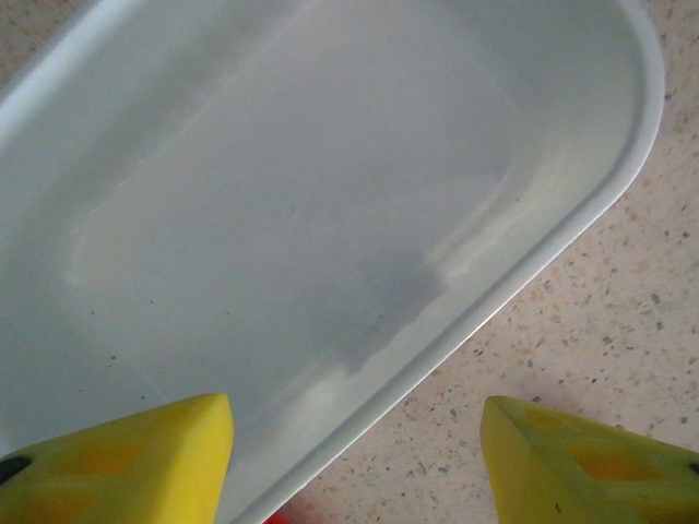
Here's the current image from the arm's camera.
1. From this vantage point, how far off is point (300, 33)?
19.9 cm
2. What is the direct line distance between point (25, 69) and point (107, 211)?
8.1 cm
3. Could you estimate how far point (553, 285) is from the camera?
18.3 cm
